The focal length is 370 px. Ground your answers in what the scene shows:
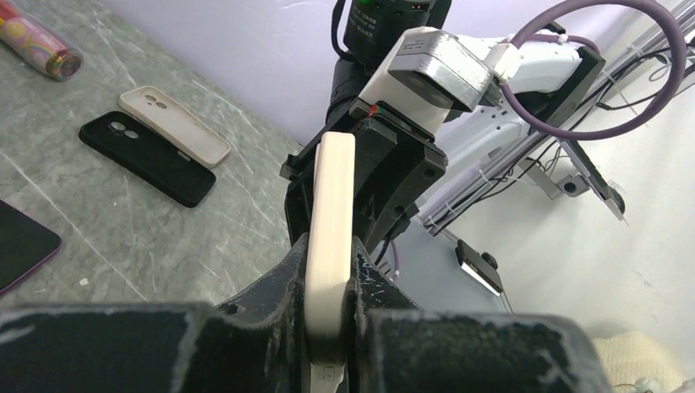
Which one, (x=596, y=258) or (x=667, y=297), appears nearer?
(x=596, y=258)

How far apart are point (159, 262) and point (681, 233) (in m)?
1.54

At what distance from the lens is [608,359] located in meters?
1.34

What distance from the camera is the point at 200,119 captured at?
58.6cm

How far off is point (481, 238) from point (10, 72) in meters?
1.16

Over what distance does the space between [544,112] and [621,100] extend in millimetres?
383

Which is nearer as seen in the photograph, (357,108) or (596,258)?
(357,108)

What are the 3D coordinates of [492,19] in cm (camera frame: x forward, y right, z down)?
(69.6, 27.9, -34.0)

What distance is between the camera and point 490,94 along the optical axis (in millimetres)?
195

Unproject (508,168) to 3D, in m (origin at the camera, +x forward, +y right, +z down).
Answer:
(0.816, 0.362, -0.063)

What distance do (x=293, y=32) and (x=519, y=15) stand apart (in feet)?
1.42

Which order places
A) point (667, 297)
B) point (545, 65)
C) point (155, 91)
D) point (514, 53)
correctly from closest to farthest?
1. point (514, 53)
2. point (545, 65)
3. point (155, 91)
4. point (667, 297)

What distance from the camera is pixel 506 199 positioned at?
1110mm

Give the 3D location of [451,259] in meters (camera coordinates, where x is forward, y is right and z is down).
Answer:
(0.874, 0.250, 0.150)

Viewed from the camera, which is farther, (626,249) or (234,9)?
(626,249)

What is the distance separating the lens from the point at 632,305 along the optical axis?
4.553 ft

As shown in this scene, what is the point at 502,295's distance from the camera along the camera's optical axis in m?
0.93

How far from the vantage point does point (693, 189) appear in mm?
1099

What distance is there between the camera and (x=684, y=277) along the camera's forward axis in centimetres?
130.9

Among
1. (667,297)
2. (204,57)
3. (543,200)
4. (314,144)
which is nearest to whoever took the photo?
(314,144)

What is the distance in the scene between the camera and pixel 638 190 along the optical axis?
1104mm

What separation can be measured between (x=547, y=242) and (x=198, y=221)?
3.778 feet

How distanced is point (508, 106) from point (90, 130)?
1.723ft
